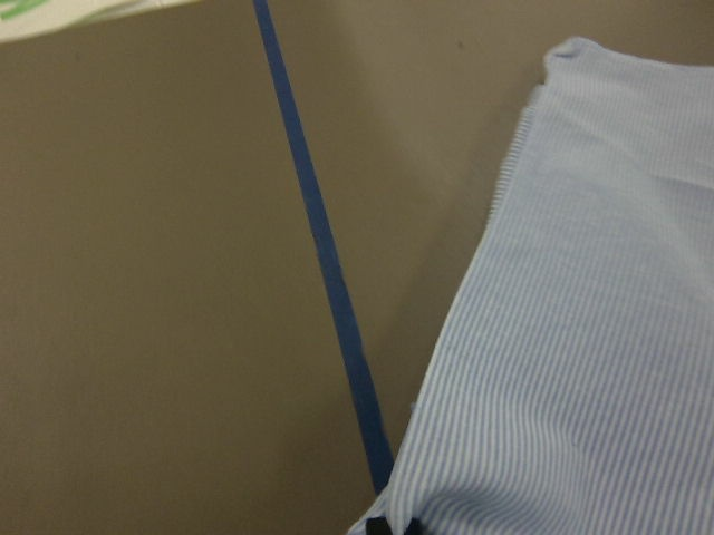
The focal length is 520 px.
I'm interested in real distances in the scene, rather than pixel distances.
Query: How far is pixel (691,236) away from pixel (610,208)? Roughly is fine.
Result: 4 centimeters
Query: Pixel (10,188) closer than 70 centimeters to the lens?
Result: Yes
Query: If I'm looking through this camera, how far away is pixel (112,214)? Roughly is fine.
Result: 28 centimeters
Query: Of pixel (9,69) and pixel (610,208), is the latter farther from the camera?
Result: No
Query: Which is at less depth: pixel (691,236) or pixel (2,109)?
Result: Pixel (691,236)
Query: Guess how far pixel (379,287) is from the lens. Roughly is fine.
Result: 25 centimeters
Query: Judging from the image, how far is pixel (2,109) from pixel (9,69)? Roughly is fine.
Result: 4 centimeters
